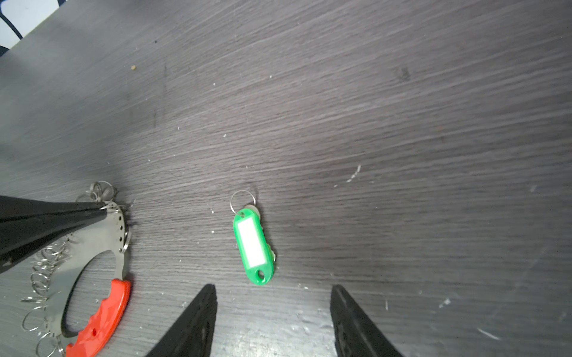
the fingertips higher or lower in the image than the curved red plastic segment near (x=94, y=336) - higher
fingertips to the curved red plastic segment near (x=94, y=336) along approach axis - 1.8 in
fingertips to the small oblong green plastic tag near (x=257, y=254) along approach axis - 1.5 in
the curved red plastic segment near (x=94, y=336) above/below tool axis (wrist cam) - 4.7 in down
